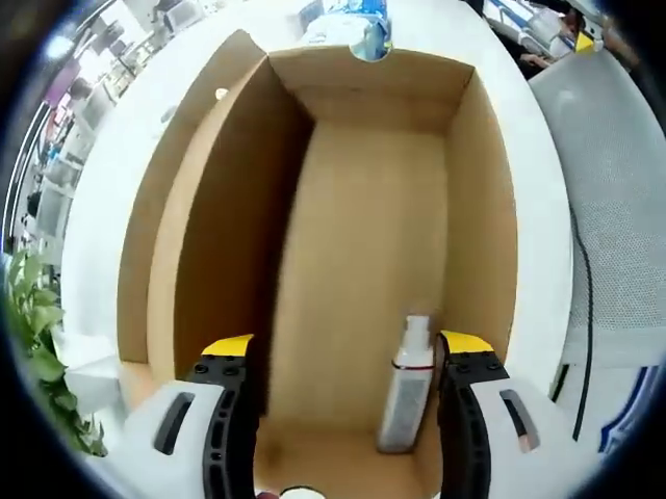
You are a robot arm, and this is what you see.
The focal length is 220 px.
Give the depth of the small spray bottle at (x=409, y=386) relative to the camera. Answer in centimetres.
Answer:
11.7 centimetres.
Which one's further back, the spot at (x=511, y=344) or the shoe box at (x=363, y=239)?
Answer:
The shoe box at (x=363, y=239) is the more distant one.
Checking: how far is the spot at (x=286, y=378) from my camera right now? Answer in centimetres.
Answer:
The depth is 15.0 centimetres.
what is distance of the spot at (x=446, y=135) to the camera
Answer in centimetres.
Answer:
The spot at (x=446, y=135) sits about 17.4 centimetres away.
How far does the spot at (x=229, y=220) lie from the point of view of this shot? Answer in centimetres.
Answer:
Its depth is about 11.9 centimetres.
